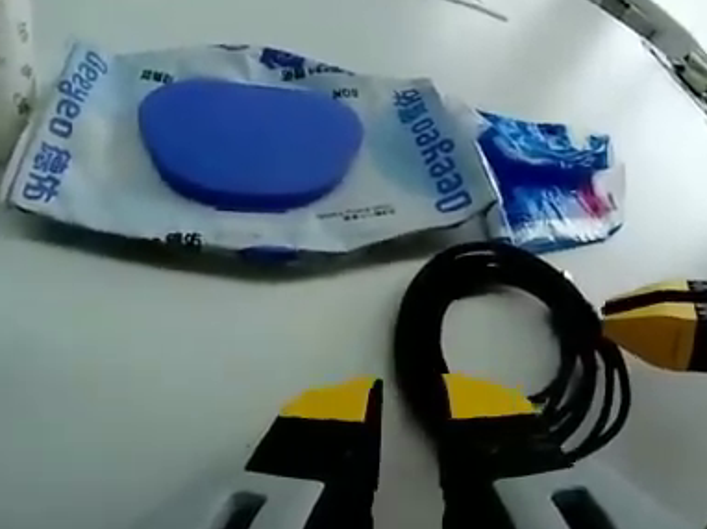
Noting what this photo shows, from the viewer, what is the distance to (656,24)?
61.90 inches

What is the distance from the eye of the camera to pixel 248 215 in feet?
0.485

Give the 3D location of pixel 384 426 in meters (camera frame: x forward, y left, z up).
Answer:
(0.132, -0.009, -0.059)

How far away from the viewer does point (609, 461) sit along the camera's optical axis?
0.145 meters

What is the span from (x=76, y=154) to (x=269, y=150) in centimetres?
8.6

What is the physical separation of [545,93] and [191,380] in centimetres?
36.1

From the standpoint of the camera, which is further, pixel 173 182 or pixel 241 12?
pixel 241 12

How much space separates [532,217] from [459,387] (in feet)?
0.434

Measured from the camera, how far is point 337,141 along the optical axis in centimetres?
17.5

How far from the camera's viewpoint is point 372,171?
179mm

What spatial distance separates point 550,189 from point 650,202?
0.550ft

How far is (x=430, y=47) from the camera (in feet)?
0.913

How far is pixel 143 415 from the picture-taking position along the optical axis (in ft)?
0.357

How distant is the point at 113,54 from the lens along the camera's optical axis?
0.155m

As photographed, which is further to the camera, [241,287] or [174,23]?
[174,23]

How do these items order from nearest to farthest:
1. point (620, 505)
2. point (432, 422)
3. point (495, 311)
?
1. point (620, 505)
2. point (432, 422)
3. point (495, 311)

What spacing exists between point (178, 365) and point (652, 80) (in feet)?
3.111

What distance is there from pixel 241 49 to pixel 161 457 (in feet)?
0.641

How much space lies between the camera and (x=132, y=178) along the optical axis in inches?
5.33

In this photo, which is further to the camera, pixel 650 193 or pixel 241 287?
pixel 650 193

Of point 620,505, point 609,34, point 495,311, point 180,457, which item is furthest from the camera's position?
point 609,34

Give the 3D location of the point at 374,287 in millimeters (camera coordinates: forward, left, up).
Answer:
(159, -9, -9)

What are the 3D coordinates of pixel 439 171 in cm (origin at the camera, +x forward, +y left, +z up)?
(17.5, -4.0, 4.3)
